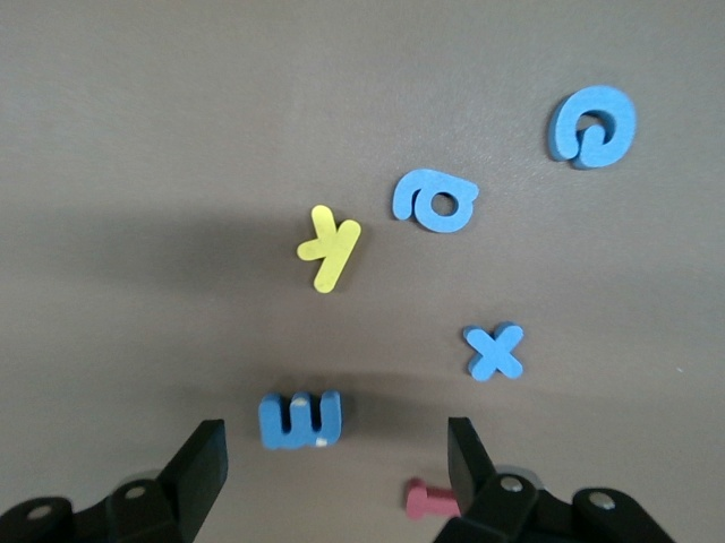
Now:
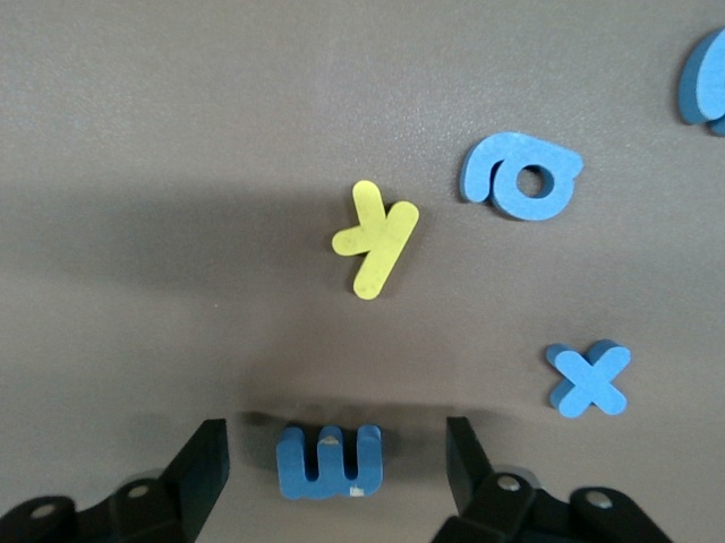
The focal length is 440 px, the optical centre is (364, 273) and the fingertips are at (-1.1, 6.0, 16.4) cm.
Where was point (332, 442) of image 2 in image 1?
[302, 403]
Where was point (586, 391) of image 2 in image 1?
[491, 360]
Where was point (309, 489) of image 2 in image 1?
[284, 441]
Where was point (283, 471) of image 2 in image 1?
[264, 428]
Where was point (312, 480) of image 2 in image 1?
[286, 434]
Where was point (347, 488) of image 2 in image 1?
[313, 439]
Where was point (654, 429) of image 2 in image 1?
[546, 389]
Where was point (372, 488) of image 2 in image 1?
[333, 439]
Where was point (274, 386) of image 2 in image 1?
[257, 361]
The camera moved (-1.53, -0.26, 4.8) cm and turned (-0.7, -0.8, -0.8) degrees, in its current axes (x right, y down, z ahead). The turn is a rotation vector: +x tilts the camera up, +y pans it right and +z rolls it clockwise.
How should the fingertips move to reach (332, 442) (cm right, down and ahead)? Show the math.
In image 1: (302, 403)
Lens distortion: small
Corrected for the turn = (302, 403) rotated by (0.7, 0.8, 0.8) degrees = (307, 396)
Parallax in y = 396 - 442 = -46 px
Pixels from centre = 396 - 273 = 123 px
Depth = (focal length * move down - pixels from centre * move ahead) / parallax = (440 * (-0.26) - 123 * 4.8) / (-46) = (-114.4 - 590.4) / (-46) = -704.8 / (-46) = 15.3 cm
Right of the camera = (x - centre x) * depth / focal length = (332 - 364) * 15.3 / 440 = -1.1 cm
Down from the camera = (y - centre y) * depth / focal length = (442 - 273) * 15.3 / 440 = 5.9 cm
Offset = (right, down, depth) - fingertips = (-1.1, 5.9, 15.3) - (-1.1, 6.0, 16.4) = (0.0, -0.1, -1.1) cm
Between the fingers? yes
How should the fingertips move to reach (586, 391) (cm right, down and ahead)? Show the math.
In image 1: (491, 360)
Lens distortion: small
Corrected for the turn = (491, 360) rotated by (0.7, 0.8, 0.8) degrees = (496, 357)
Parallax in x = 496 - 586 = -90 px
Pixels from centre = 496 - 364 = 132 px
Depth = (focal length * move right - pixels from centre * move ahead) / parallax = (440 * (-1.53) - 132 * 4.8) / (-90) = (-673.2 - 633.6) / (-90) = -1306.8 / (-90) = 14.5 cm
Right of the camera = (x - centre x) * depth / focal length = (586 - 364) * 14.5 / 440 = 7.3 cm
Down from the camera = (y - centre y) * depth / focal length = (391 - 273) * 14.5 / 440 = 3.9 cm
Offset = (right, down, depth) - fingertips = (7.3, 3.9, 14.5) - (-1.1, 6.0, 16.4) = (8.4, -2.1, -1.9) cm
Between the fingers? no
